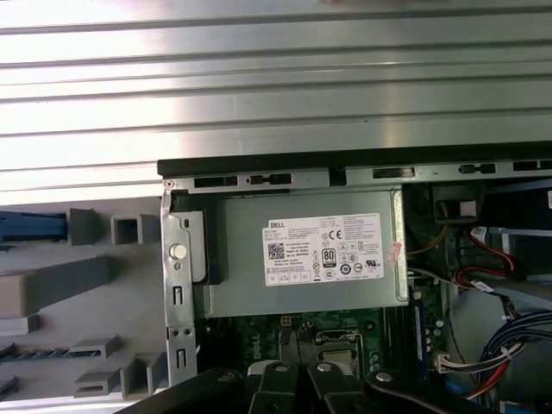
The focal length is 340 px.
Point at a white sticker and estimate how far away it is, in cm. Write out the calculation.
Location: (332, 247)
Endpoints: (264, 253), (381, 245)
Size in pixels = √((381 - 264)² + (253 - 245)²) = 117 px
True size ≈ 7.6 cm
Depth = focal length · true size / size in pixels = 340 · 7.6 / 117 = 22.1 cm
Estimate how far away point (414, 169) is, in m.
0.21
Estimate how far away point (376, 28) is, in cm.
38.8
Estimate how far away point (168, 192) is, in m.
0.21
